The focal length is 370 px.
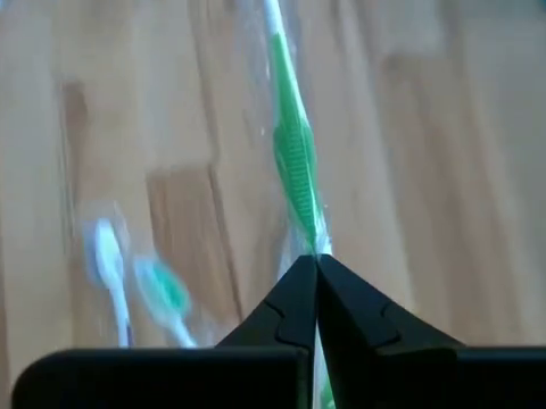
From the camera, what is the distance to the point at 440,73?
7.76 inches

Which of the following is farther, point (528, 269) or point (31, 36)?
point (31, 36)

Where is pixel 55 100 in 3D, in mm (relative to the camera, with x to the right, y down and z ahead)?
(-125, -60, 214)

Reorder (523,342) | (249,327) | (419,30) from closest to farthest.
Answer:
1. (249,327)
2. (523,342)
3. (419,30)

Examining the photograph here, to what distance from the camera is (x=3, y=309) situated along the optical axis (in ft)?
0.663

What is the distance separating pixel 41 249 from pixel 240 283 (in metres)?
0.112

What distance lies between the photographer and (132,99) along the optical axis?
0.210m

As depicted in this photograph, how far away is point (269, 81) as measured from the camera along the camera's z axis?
20.4 centimetres

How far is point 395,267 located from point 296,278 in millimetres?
117

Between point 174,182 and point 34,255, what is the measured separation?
86 millimetres

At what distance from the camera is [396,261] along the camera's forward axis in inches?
7.35

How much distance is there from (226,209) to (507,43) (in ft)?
0.585

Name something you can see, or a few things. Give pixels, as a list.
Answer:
- green-handled toothbrush (292,148)
- green handle (309,236)

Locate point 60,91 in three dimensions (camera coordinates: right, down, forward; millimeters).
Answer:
(-122, -65, 215)

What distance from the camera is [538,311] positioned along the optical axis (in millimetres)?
178

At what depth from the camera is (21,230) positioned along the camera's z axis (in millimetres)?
207

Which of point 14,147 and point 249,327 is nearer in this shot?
point 249,327

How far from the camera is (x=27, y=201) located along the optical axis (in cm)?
20.8
